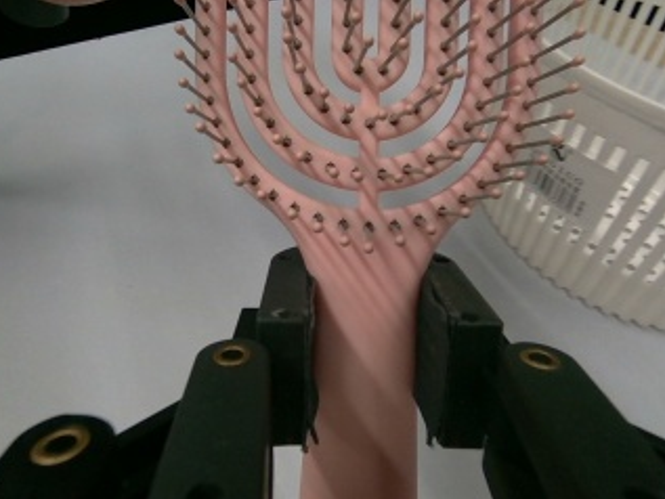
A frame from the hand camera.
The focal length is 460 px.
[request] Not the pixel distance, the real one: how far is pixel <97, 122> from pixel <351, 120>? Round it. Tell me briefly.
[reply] The distance is about 12 inches.
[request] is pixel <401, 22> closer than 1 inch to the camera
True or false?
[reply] False.
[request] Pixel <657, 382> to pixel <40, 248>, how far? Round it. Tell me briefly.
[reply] It's about 12 inches.
